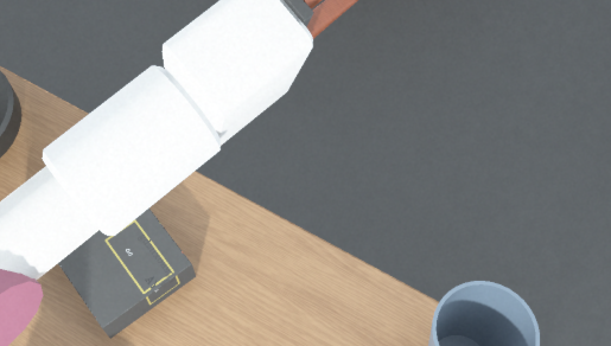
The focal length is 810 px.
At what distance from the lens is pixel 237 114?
0.39 metres

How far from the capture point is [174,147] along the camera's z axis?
0.39m

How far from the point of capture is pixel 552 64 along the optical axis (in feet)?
6.14

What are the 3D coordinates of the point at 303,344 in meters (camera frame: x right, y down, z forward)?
(-0.002, 0.151, 0.720)

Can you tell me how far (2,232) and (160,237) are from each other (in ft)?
1.13

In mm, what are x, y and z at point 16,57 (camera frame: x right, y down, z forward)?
(-676, -270, 1856)

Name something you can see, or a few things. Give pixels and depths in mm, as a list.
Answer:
- cup (481,339): 710 mm

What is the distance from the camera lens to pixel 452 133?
1790mm

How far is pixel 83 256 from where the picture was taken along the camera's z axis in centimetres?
71.2

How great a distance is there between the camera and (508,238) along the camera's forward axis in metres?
1.69

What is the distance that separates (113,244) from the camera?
2.354 ft

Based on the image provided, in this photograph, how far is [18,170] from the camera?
31.01 inches
